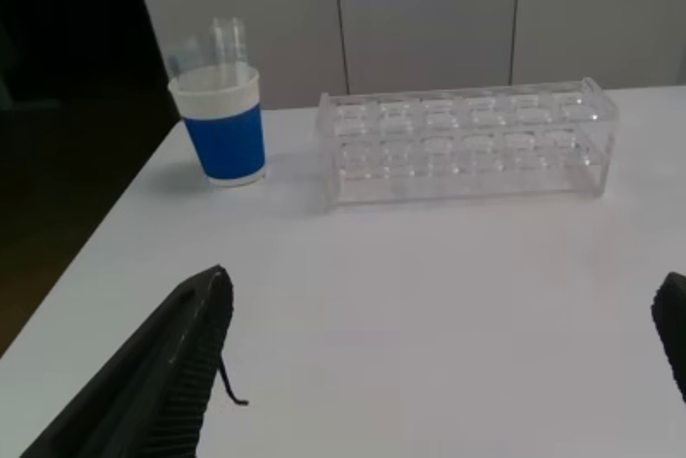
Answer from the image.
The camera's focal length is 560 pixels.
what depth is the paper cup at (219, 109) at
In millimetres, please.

472 millimetres

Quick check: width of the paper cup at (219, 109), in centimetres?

6 centimetres

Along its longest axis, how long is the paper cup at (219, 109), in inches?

4 inches

